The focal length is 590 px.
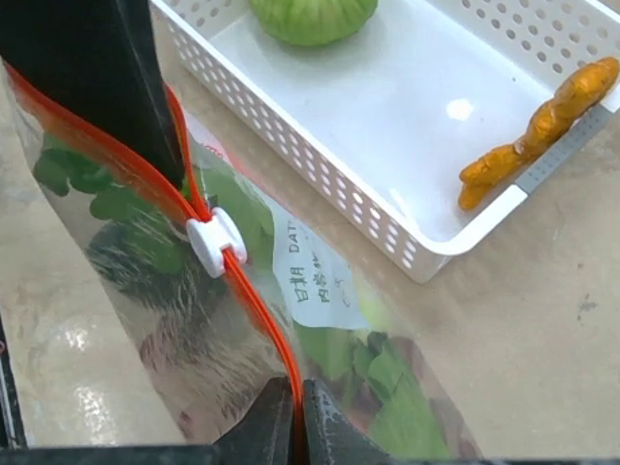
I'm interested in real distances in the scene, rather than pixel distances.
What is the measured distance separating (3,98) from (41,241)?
0.457ft

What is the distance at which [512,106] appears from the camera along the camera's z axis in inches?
17.71

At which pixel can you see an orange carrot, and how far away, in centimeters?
[542, 119], 33.8 centimeters

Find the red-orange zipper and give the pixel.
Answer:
(258, 306)

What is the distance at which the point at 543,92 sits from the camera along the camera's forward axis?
0.453 metres

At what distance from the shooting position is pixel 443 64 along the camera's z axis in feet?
1.537

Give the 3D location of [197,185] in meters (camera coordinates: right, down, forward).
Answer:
(-0.032, -0.013, 0.166)

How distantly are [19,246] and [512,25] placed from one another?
0.401 metres

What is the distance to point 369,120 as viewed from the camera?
0.448m

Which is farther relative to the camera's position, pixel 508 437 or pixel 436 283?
pixel 436 283

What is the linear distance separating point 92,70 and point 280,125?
240 mm

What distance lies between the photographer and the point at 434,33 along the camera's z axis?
0.481 m

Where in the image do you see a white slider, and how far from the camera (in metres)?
[215,242], 0.155 metres

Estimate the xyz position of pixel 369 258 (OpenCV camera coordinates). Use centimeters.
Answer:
(4.1, 1.8, 40.6)

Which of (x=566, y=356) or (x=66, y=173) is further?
(x=566, y=356)

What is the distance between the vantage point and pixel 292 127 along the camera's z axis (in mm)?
360

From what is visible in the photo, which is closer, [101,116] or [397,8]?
[101,116]

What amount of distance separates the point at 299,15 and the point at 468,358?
0.857 feet

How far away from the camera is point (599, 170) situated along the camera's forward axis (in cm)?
42.9

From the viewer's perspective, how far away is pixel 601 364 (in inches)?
14.64
